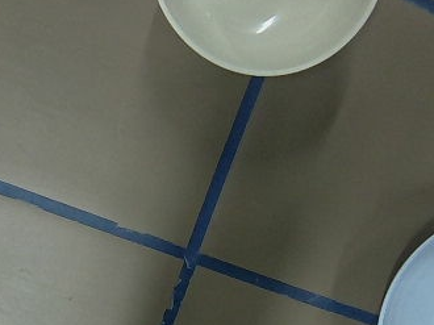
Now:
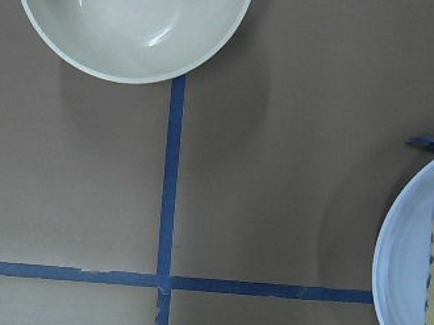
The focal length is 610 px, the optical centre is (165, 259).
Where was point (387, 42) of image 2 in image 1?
out of view
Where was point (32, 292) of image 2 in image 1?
[65, 233]
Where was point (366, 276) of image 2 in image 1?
[375, 300]
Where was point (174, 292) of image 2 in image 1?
[198, 268]
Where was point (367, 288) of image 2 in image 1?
[372, 311]
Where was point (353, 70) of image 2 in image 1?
[421, 109]
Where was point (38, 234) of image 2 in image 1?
[86, 180]
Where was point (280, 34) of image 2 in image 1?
[367, 56]
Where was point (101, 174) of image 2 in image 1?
[163, 139]
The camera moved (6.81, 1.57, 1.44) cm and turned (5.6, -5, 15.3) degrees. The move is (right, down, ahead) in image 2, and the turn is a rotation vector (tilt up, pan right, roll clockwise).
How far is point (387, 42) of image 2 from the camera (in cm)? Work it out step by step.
Same point in image 1: out of view, so can't triangulate
Estimated depth ~ 44.8 cm
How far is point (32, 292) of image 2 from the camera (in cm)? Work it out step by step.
Same point in image 1: (65, 233)
Lens distortion: small
Corrected for the turn = (65, 233) rotated by (-5.6, 5, -15.3) degrees = (123, 312)
Parallax in x = 123 - 32 = 91 px
Pixels from centre = 123 - 165 = -42 px
Depth = (focal length * move right - pixels from centre * move ahead) / parallax = (610 * 6.81 - (-42) * 1.44) / 91 = (4154.1 - (-60.48)) / 91 = 4214.58 / 91 = 46.3 cm
